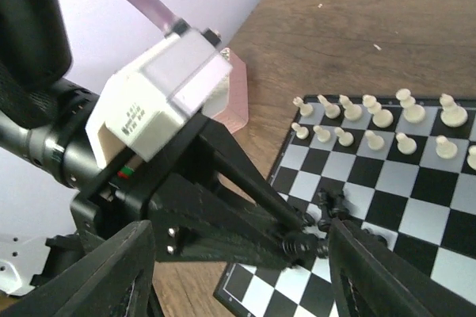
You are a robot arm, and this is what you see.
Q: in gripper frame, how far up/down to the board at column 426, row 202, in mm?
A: 98 mm down.
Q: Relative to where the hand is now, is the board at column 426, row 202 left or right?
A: Right.
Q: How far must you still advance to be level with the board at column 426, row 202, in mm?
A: 140 mm.
